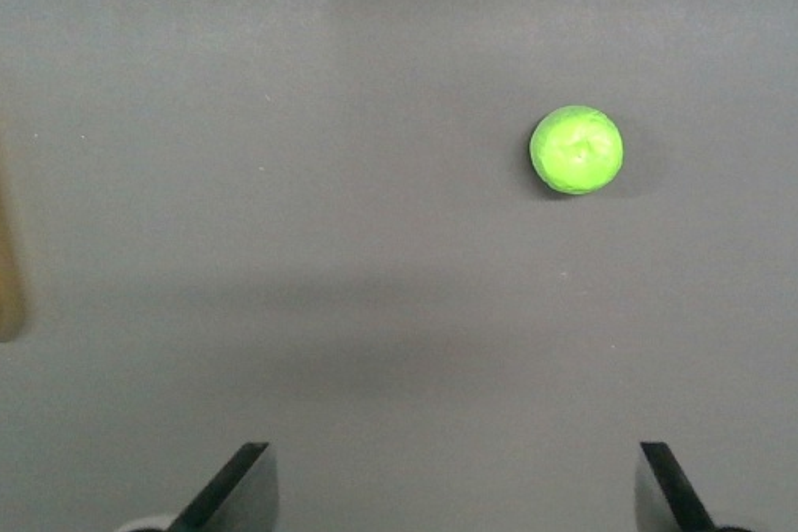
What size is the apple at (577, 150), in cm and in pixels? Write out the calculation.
Actual size: about 7.5 cm
Edges: (528, 150), (623, 150)
Apparent size = 623 - 528 = 95 px
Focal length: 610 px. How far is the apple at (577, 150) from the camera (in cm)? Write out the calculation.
Distance = focal length * actual size / apparent size = 610 * 7.5 / 95 = 48.2 cm
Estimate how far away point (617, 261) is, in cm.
55.5
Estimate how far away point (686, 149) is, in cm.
53.2
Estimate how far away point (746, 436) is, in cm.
59.0
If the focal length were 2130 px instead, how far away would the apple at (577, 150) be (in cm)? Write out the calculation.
Distance = focal length * actual size / apparent size = 2130 * 7.5 / 95 = 168.2 cm
